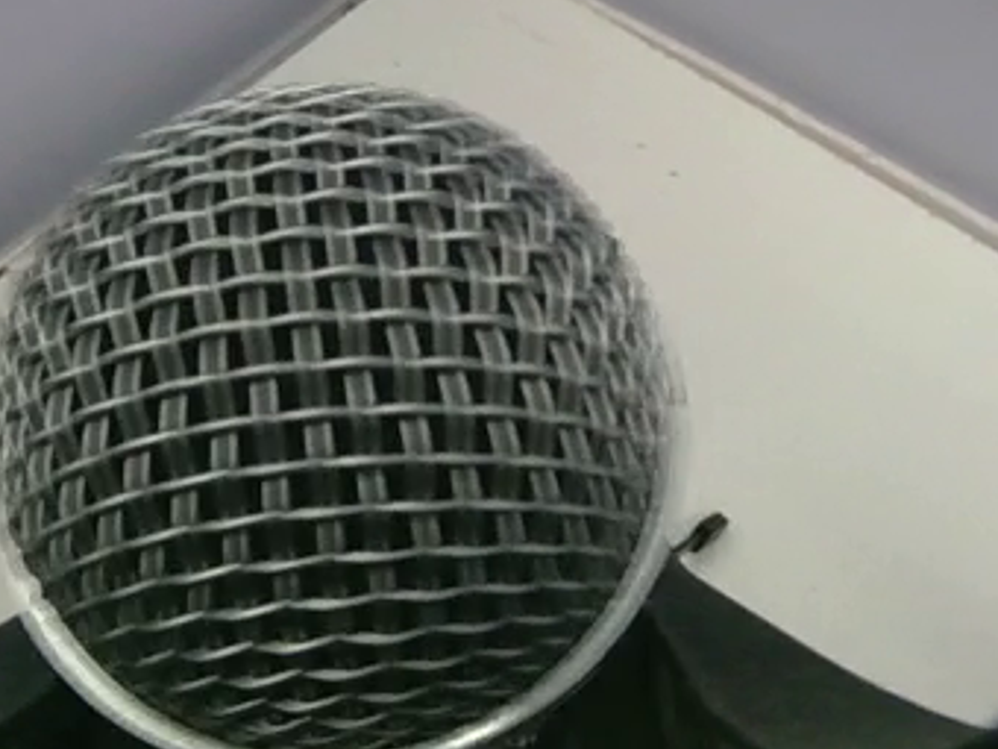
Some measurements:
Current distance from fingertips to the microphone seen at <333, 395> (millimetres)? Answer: 65 mm
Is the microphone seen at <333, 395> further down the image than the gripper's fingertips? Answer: no
